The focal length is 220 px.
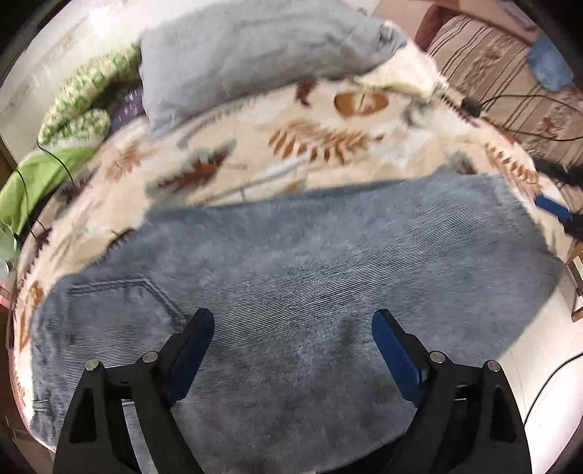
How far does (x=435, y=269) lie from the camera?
139mm

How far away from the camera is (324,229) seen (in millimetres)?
165

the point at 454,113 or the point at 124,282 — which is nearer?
the point at 124,282

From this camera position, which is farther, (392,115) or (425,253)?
(392,115)

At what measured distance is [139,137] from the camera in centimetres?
38.0

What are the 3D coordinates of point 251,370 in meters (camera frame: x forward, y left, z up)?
(0.126, 0.025, -0.075)

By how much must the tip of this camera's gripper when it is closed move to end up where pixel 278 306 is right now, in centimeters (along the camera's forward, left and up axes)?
(1.2, 0.7, -0.1)

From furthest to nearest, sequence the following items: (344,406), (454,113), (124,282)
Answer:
(454,113)
(124,282)
(344,406)

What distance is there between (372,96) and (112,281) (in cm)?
52.7

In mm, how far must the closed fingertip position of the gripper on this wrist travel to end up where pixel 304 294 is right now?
17

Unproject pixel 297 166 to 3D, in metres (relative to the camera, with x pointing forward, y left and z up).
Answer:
(0.243, -0.008, 0.096)

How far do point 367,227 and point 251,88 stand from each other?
1.349 feet

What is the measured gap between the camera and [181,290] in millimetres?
159

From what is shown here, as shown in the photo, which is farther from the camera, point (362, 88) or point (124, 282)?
point (362, 88)

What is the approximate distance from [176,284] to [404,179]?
0.22 meters

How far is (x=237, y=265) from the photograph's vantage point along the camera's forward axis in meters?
0.17

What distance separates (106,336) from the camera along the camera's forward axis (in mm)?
128

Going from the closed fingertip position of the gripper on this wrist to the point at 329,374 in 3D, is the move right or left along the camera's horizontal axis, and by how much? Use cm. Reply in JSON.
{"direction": "right", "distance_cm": 2.4}

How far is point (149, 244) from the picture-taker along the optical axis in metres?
0.18

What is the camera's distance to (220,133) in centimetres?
32.1

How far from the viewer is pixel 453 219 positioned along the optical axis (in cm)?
15.2

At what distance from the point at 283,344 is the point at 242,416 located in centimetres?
5.6

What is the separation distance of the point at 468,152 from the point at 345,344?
1.141 ft

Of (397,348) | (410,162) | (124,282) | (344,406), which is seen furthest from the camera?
(410,162)

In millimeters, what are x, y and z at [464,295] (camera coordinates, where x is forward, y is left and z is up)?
(127, -129, -32)

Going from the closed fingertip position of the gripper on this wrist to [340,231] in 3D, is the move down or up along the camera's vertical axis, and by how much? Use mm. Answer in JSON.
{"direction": "up", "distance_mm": 49}

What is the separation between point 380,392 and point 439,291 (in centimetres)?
7.9
